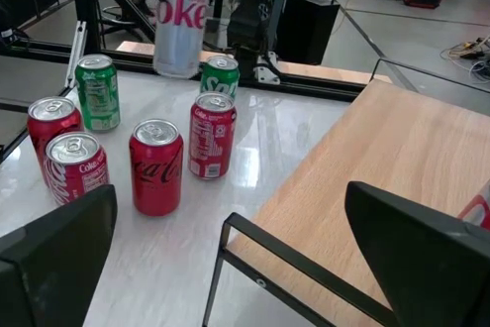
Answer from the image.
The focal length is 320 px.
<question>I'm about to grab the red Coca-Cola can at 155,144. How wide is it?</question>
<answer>6.0 centimeters</answer>
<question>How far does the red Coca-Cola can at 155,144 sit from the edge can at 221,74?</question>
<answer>22.4 centimeters</answer>
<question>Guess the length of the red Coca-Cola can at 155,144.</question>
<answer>12.6 centimeters</answer>
